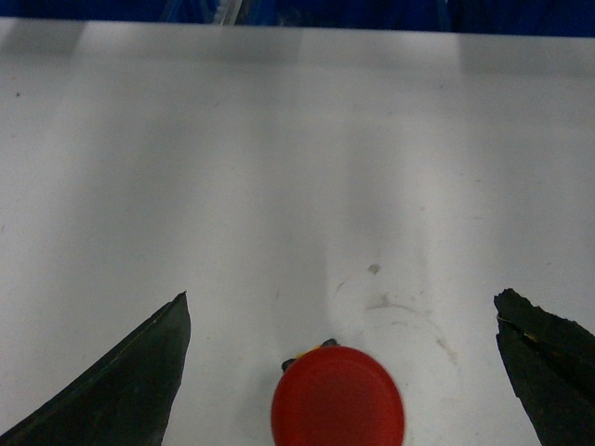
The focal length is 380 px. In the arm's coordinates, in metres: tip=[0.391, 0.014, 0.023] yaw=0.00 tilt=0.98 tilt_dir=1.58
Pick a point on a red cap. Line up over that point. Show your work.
Red cap: pixel (338, 398)
Going straight down, the gripper lands at: (333, 354)
Offset right in the picture ~ -0.001 m
Offset up in the picture ~ -0.020 m
Picture right, in the arm's axes = (cos(yaw), sin(yaw)) = (cos(0.00), sin(0.00)) = (1.000, 0.000)
Picture up, in the arm's axes = (-sin(yaw), cos(yaw)) = (0.000, 1.000)
Move = offset right * picture right + offset up * picture up = -0.001 * (1.000, 0.000) + (-0.020) * (0.000, 1.000) = (-0.001, -0.020) m
Target = tip + move = (0.391, 0.014) + (-0.001, -0.020) = (0.390, -0.006) m
Length of the move = sqrt((-0.001)**2 + (-0.020)**2) = 0.02002 m
Lined up before the move (within 0.02 m)? 0.02002 >= 0.02, so no
